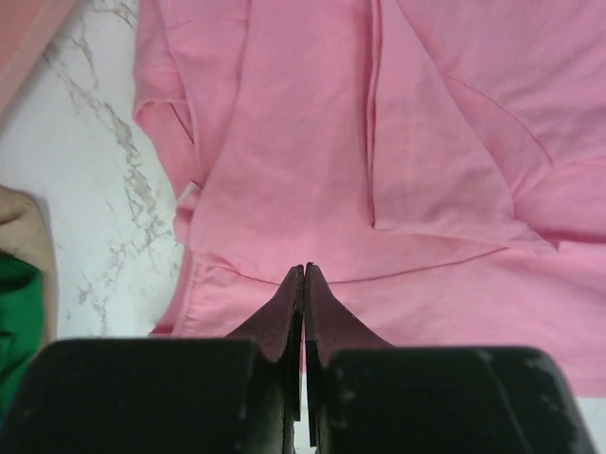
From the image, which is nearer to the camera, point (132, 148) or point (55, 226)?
point (132, 148)

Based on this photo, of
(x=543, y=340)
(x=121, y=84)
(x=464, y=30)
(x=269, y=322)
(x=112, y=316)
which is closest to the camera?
(x=269, y=322)

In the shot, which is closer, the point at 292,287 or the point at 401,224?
the point at 292,287

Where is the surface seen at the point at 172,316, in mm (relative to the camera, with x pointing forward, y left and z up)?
(253, 93, -60)

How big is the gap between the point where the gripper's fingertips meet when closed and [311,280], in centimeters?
2.7

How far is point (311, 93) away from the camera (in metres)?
0.20

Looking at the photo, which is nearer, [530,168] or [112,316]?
[530,168]

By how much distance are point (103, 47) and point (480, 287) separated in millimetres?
262

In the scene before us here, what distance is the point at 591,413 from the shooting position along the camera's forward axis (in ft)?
0.83

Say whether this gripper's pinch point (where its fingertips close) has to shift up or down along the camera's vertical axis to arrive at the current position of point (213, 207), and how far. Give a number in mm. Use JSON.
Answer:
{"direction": "up", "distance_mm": 31}

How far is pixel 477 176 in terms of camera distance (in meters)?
0.21

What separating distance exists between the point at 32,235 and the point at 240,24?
0.598 ft

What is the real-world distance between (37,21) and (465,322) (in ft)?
0.95

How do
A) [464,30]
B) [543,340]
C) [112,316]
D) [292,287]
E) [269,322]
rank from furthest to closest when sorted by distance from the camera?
[112,316], [543,340], [464,30], [292,287], [269,322]

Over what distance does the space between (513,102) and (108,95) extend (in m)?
0.23

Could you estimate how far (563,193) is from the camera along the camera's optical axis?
8.22 inches

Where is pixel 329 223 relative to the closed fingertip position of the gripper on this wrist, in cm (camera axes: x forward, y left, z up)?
(7.7, -1.4, 2.1)

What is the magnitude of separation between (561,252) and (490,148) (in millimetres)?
78

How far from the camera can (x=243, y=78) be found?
20.4 centimetres

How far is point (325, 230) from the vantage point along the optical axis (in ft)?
0.75

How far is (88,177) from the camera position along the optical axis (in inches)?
9.03

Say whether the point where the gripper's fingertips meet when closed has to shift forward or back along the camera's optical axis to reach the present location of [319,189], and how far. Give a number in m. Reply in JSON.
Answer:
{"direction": "forward", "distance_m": 0.071}

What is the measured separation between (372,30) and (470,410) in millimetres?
200

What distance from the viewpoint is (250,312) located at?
0.23 meters

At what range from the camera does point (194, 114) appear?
212 mm

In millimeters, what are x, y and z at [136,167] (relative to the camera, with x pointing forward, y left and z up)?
(225, 105, 37)

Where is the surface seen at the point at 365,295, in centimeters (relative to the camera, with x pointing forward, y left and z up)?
(23.9, -3.7, -4.3)
